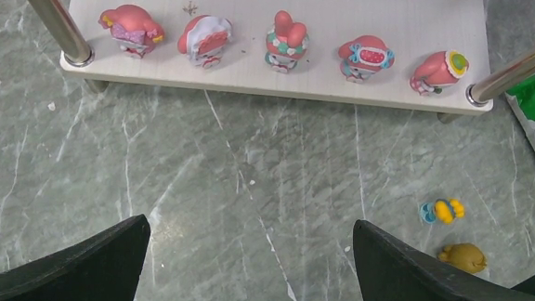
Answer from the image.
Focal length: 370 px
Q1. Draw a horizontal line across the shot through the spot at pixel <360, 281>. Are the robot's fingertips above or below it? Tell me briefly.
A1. The robot's fingertips appear above the spot at pixel <360, 281> in the shot.

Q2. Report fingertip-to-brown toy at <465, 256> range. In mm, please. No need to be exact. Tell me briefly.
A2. 368 mm from the fingertips.

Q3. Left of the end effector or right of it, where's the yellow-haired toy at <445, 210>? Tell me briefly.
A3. right

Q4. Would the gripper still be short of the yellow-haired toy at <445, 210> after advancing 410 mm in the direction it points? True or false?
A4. false

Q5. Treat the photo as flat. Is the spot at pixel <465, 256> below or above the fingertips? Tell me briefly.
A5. In the photo, the spot at pixel <465, 256> is below the fingertips.

